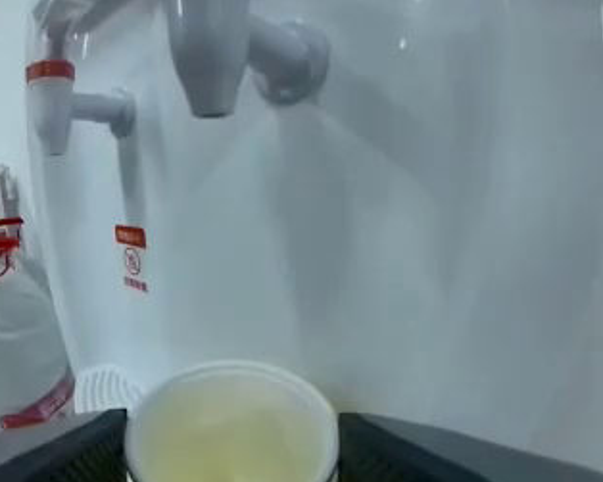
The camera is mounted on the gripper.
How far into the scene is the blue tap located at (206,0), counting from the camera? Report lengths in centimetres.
From the lens, the blue tap located at (206,0) is about 5.3 centimetres away.
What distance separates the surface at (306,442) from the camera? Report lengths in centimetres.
The surface at (306,442) appears at a camera distance of 8.3 centimetres.
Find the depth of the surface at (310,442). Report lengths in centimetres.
The surface at (310,442) appears at a camera distance of 8.2 centimetres.
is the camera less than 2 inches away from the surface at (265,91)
nope
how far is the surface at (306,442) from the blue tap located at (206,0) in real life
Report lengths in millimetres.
The Euclidean distance from the blue tap located at (206,0) to the surface at (306,442) measures 125 millimetres.
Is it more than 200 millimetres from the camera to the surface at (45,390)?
yep
